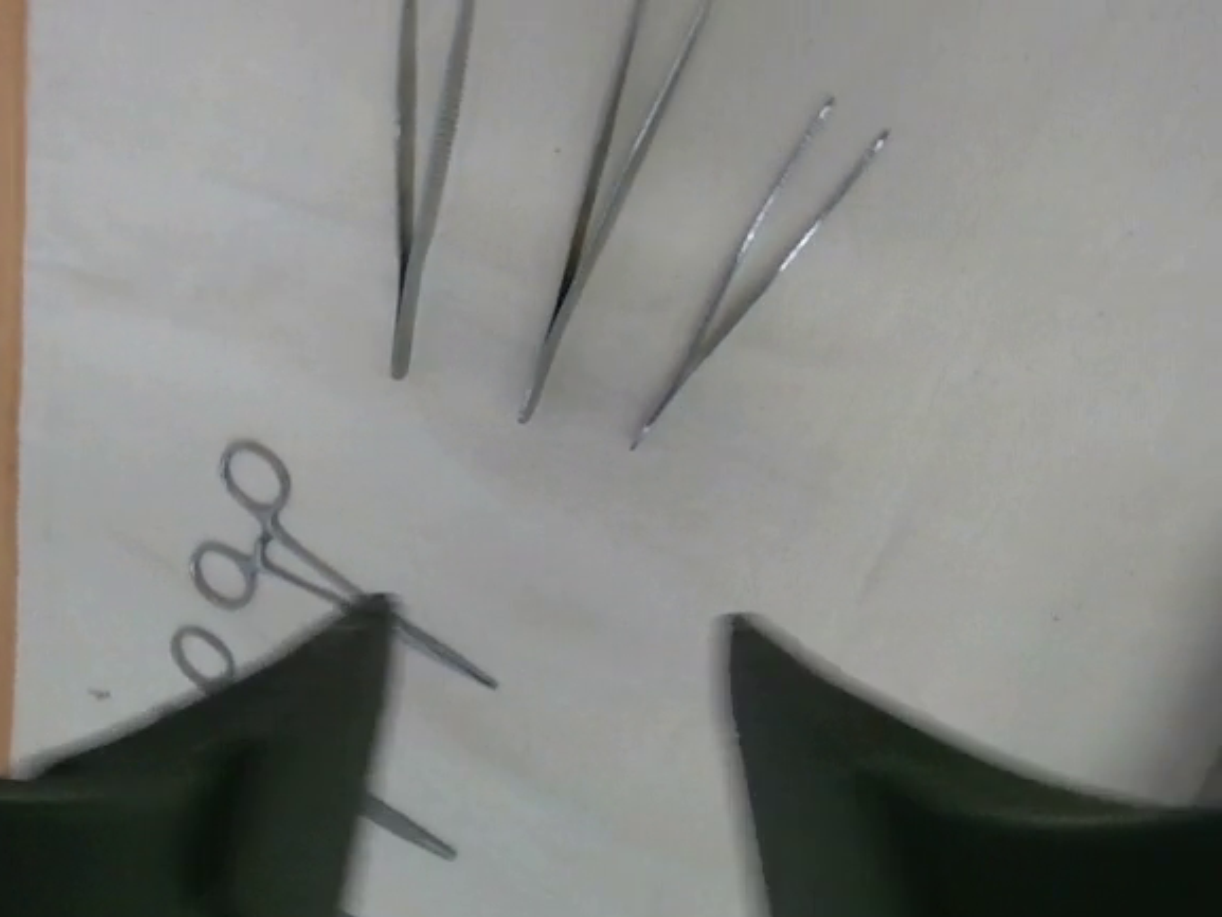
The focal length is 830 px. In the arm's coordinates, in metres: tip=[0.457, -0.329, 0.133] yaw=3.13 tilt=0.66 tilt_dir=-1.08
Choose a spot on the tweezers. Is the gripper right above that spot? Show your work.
Tweezers: pixel (420, 217)
Going straight down, the gripper lands at: (685, 481)
Offset right in the picture ≈ -0.083 m
Offset up in the picture ≈ 0.073 m
Picture right, in the arm's axes = (cos(yaw), sin(yaw)) = (cos(3.13), sin(3.13)) = (-1.000, 0.012)
Picture up, in the arm's axes = (-sin(yaw), cos(yaw)) = (-0.012, -1.000)
Move = offset right × picture right + offset up × picture up = -0.083 × (-1.000, 0.012) + 0.073 × (-0.012, -1.000) = (0.082, -0.074) m
Target = tip + move = (0.457, -0.329) + (0.082, -0.074) = (0.539, -0.403) m
Distance to move = √(0.082² + (-0.074)²) = 0.110 m
Lined up (within 0.02 m)? 0.110 ≥ 0.02, so no
